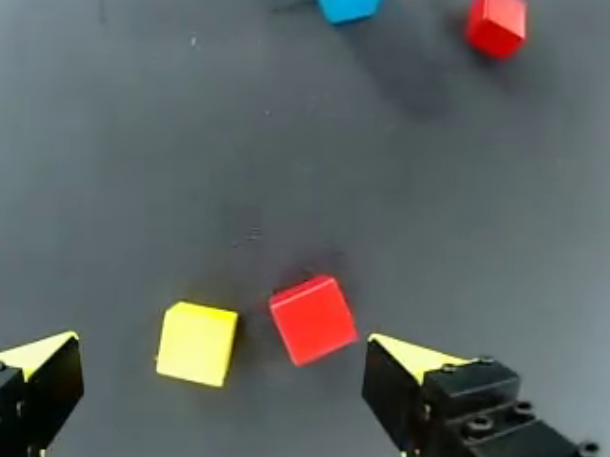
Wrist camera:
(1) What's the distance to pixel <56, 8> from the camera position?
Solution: The camera is 19.4 cm from pixel <56, 8>.
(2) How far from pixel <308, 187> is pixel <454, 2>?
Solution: About 16.2 cm apart.
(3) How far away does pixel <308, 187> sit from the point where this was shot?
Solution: Depth: 20.1 cm.
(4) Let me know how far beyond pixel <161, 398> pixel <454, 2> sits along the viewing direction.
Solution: 2.9 cm, approximately.
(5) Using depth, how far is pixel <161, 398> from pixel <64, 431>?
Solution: roughly 7.2 cm
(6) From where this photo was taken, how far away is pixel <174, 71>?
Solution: 19.9 cm.
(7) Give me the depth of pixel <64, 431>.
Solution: About 18.0 cm.
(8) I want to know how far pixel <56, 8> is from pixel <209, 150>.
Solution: About 15.5 cm.
